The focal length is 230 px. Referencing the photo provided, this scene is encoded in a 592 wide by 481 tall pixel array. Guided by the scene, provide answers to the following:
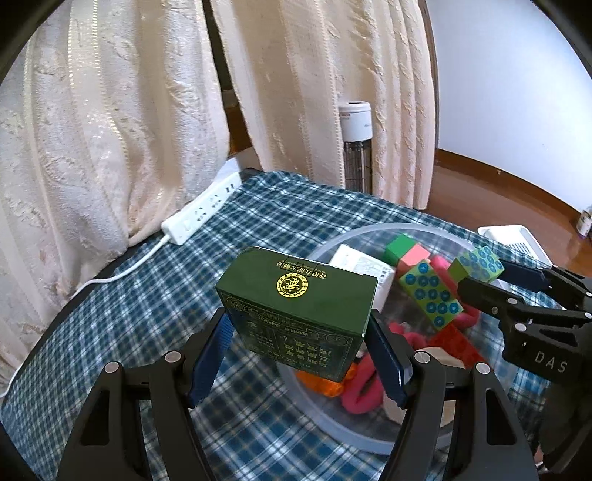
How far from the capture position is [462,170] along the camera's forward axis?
185.9 centimetres

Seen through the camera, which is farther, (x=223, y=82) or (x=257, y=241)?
(x=223, y=82)

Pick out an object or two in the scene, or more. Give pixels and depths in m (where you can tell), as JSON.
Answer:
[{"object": "clear plastic bowl", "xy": [333, 422]}, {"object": "white power strip", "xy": [202, 215], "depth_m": 0.377}, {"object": "dark green box", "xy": [296, 311], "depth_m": 0.091}]

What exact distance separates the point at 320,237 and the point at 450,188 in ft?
6.418

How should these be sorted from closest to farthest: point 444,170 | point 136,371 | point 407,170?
point 136,371 → point 407,170 → point 444,170

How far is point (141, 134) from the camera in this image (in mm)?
313

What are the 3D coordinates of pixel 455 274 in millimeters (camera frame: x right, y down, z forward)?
(115, 17, 135)

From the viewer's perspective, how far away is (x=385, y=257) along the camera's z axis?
8.49 inches

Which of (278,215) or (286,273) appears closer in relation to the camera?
(286,273)

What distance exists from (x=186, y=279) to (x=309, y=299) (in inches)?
9.77

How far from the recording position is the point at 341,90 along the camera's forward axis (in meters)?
0.630

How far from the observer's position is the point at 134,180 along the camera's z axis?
13.11 inches

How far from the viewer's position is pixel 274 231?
326 mm

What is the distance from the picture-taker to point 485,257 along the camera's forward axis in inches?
5.48

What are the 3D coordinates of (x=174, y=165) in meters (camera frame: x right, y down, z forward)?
(-0.197, -0.136, 0.310)

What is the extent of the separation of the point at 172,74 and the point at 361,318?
371 mm

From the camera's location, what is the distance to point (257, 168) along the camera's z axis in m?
0.541

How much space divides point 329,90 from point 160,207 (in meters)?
0.410
